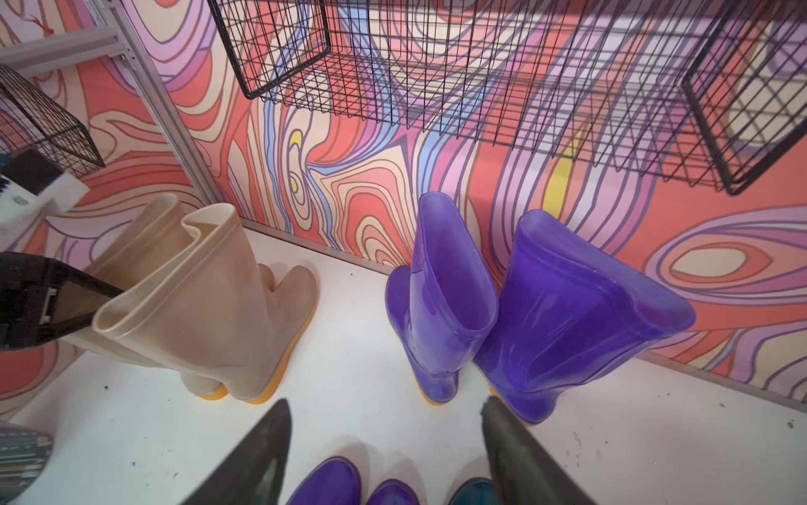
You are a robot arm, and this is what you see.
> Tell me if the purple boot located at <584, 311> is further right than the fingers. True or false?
True
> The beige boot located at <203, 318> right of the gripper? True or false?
False
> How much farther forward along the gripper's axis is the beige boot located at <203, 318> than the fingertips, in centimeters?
17.8 cm
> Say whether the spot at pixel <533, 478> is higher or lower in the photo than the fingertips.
Lower
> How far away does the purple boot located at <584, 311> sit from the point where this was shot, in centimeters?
26.7 cm
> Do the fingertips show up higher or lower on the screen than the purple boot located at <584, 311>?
Lower
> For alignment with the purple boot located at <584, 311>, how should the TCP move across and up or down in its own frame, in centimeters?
Right by 18.3 cm; down by 7.8 cm
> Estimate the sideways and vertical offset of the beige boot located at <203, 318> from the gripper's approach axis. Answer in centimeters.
Left by 20.2 cm; down by 10.7 cm
